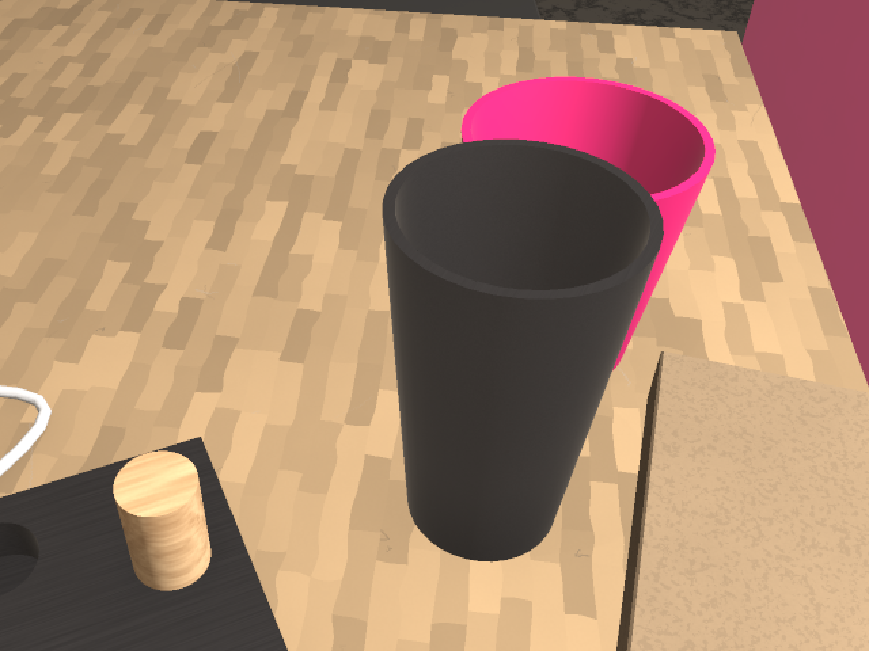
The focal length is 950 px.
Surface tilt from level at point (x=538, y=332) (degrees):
85
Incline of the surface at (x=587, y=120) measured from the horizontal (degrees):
82
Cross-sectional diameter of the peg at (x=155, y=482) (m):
0.020
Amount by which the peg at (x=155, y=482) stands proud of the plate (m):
0.031
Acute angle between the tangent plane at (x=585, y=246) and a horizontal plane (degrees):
85
